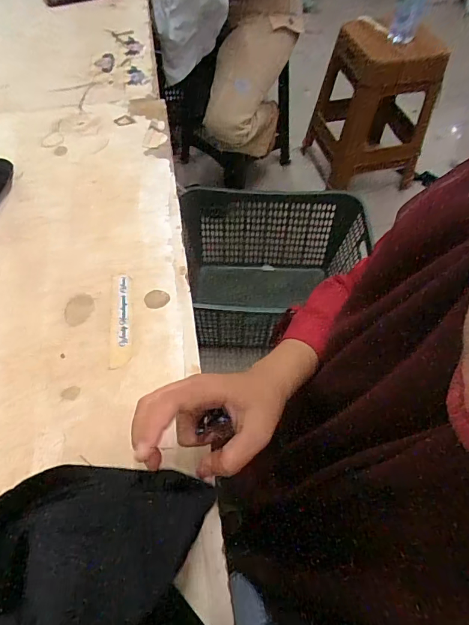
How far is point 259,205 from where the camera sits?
1235 millimetres

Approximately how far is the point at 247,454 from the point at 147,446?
75 mm

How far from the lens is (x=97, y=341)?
0.41 m

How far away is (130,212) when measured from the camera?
0.51 meters

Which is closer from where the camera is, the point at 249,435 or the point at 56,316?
the point at 249,435

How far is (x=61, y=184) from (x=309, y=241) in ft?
3.02

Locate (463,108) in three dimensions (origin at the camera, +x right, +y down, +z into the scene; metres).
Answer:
(0.989, -0.878, 1.748)

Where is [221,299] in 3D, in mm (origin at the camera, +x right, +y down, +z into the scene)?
(-46, -46, 1459)

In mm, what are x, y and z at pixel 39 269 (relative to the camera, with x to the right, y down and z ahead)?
(-222, -49, 461)

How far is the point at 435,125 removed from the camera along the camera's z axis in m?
1.74

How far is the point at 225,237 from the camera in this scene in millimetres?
1319

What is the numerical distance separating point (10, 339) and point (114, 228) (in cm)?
17.6

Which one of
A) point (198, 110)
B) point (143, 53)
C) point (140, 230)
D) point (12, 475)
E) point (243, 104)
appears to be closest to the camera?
point (12, 475)

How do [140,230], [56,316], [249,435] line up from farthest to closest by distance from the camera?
[140,230] → [56,316] → [249,435]

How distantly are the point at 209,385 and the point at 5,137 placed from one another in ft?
1.70

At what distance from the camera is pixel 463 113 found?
1.78 m

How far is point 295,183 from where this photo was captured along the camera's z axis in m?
1.80

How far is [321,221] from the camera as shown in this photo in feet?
4.15

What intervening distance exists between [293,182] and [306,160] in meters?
0.10

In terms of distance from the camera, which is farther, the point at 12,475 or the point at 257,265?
the point at 257,265

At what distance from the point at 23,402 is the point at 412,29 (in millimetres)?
1380

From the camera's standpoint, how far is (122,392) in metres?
0.38

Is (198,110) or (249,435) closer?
(249,435)
